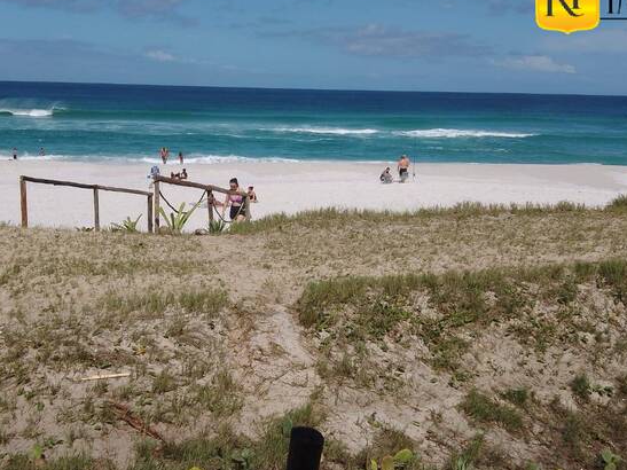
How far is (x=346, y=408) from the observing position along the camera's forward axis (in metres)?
7.02

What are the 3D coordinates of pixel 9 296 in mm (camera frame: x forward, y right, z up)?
(8282, -3718, -751)

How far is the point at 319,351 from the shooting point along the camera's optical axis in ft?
25.5

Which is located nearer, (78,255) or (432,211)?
(78,255)

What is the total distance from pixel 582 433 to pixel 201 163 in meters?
35.1

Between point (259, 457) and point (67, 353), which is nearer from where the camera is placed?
point (259, 457)

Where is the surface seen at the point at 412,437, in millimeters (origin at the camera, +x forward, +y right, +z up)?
(6754, 960, -1973)

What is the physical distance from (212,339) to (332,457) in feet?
6.85

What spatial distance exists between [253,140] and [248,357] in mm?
47367

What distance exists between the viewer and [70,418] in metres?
6.32

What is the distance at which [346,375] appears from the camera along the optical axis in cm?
748

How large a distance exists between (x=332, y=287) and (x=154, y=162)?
108ft

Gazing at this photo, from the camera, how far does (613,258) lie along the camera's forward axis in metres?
10.2

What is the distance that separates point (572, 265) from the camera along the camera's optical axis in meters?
9.69

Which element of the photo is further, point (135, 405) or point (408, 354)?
point (408, 354)

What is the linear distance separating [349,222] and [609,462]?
744cm

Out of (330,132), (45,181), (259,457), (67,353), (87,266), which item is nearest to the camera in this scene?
(259,457)

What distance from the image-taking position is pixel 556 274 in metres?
9.39

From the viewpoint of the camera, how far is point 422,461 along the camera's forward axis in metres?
6.45

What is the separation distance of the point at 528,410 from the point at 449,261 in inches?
126

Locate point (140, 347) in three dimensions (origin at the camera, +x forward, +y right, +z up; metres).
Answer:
(7.38, -1.87, -1.22)

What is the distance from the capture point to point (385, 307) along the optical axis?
8459mm

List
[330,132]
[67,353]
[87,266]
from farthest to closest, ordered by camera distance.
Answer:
1. [330,132]
2. [87,266]
3. [67,353]
